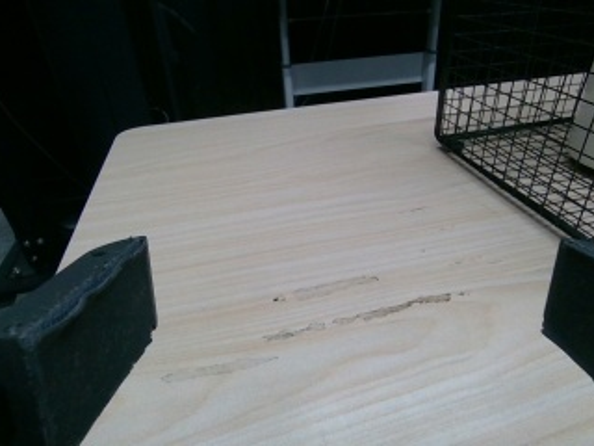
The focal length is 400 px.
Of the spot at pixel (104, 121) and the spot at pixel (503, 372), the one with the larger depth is the spot at pixel (104, 121).
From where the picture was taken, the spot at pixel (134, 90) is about 46.8 inches away.
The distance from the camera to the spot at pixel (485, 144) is 13.9 inches.
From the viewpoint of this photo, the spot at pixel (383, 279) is 8.8 inches away.
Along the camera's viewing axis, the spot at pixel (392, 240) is 10.0 inches out.
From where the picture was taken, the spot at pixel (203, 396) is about 6.7 inches away.
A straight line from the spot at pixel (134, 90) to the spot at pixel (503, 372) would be 49.1 inches long.
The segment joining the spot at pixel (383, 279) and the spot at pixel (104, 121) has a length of 46.4 inches.
